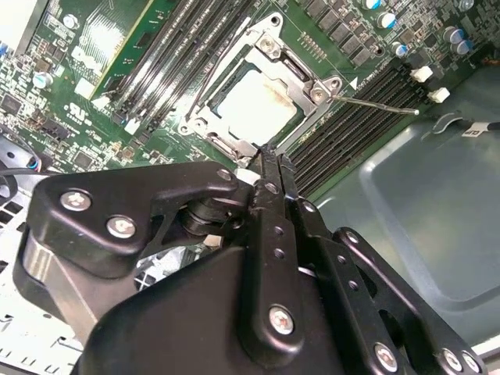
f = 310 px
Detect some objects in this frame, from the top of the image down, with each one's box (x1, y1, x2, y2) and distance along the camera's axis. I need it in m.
green motherboard: [0, 0, 500, 196], 0.174 m
silver capacitor: [377, 12, 397, 29], 0.178 m
silver capacitor: [62, 14, 80, 30], 0.185 m
silver capacitor: [443, 27, 465, 45], 0.184 m
silver capacitor: [451, 40, 474, 55], 0.187 m
silver capacitor: [391, 42, 409, 59], 0.187 m
white connector: [410, 66, 434, 83], 0.185 m
silver capacitor: [32, 72, 53, 90], 0.204 m
white connector: [427, 88, 451, 104], 0.193 m

